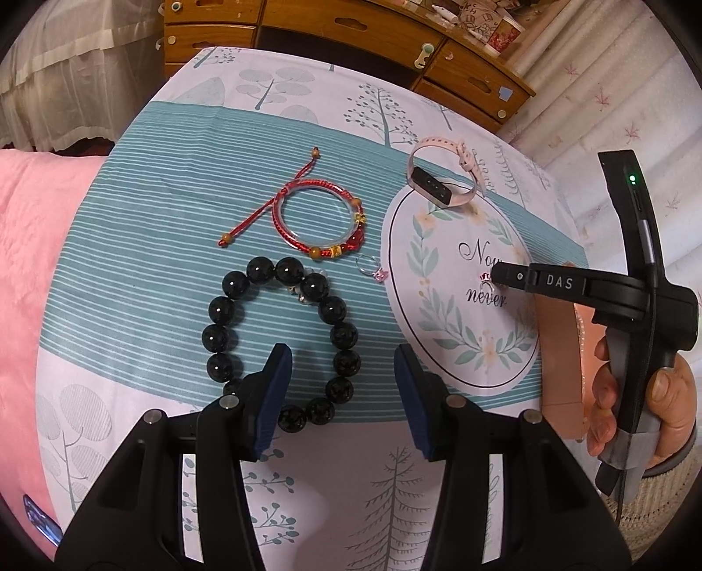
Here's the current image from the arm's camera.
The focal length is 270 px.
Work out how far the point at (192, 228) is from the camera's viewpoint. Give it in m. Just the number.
0.148
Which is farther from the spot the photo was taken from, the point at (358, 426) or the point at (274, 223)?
point at (274, 223)
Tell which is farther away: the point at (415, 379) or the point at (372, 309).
point at (372, 309)
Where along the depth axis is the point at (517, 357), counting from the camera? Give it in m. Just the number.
0.197
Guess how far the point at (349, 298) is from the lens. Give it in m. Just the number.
0.166
